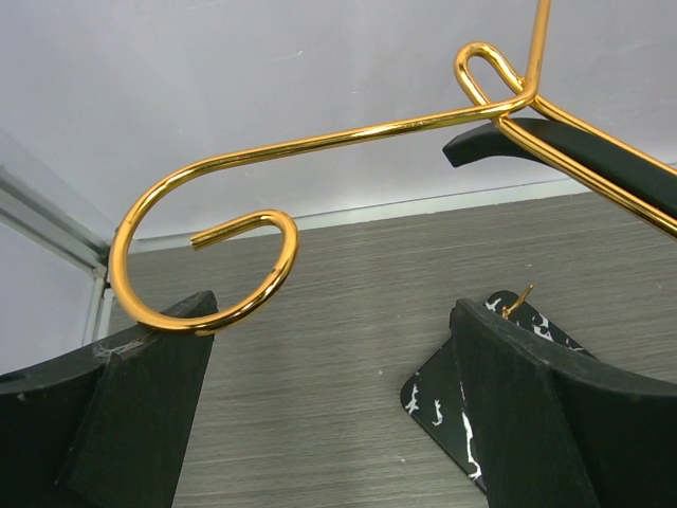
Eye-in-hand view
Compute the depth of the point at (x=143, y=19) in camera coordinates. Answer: About 25.6 centimeters.
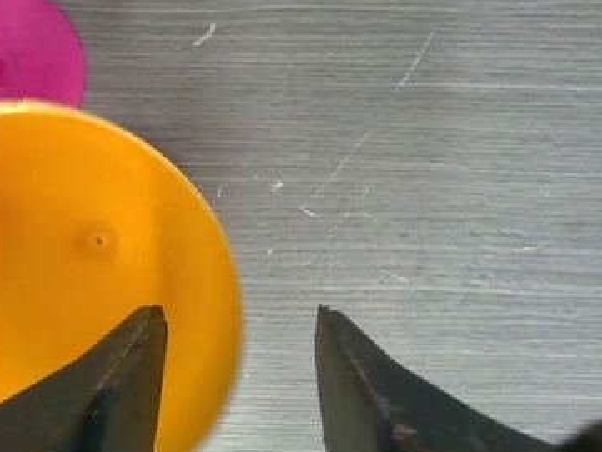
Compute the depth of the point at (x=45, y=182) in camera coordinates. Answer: About 15.7 centimeters.
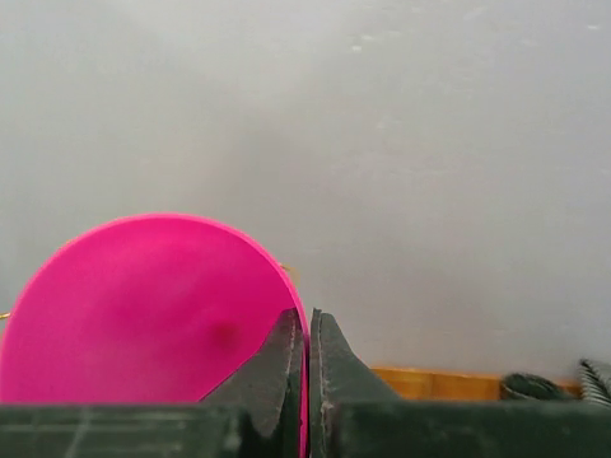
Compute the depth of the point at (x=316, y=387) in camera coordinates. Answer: About 8.7 centimeters.
